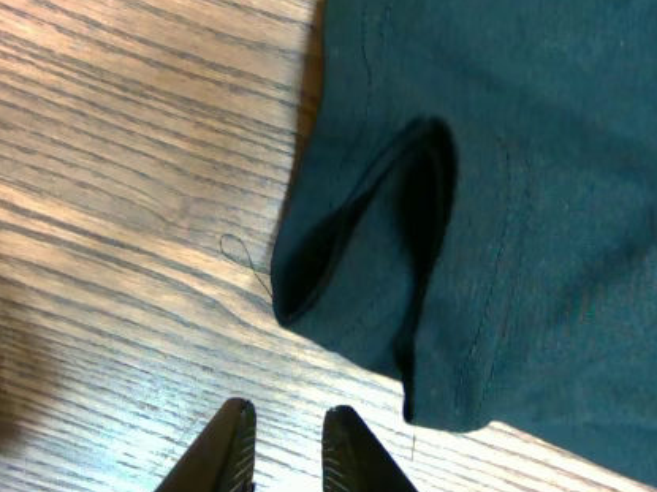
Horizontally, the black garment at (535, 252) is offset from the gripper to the right.
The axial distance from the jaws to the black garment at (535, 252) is 6.2 cm.
